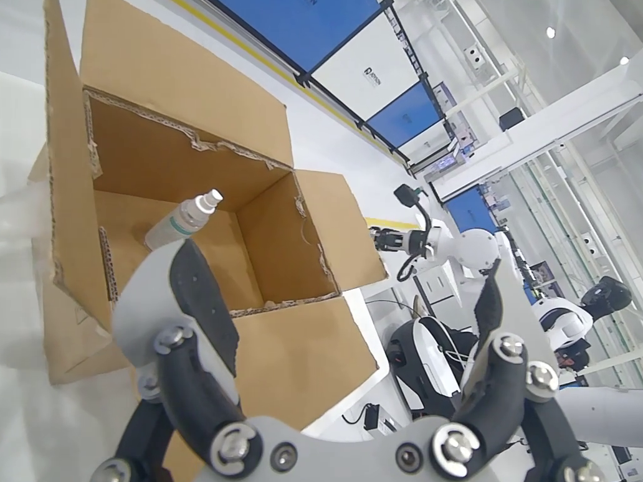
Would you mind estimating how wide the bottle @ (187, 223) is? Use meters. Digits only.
0.039
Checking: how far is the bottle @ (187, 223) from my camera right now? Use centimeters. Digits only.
36.6
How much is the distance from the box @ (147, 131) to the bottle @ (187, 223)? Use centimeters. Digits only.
11.1
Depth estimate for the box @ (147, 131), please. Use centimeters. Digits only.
31.9
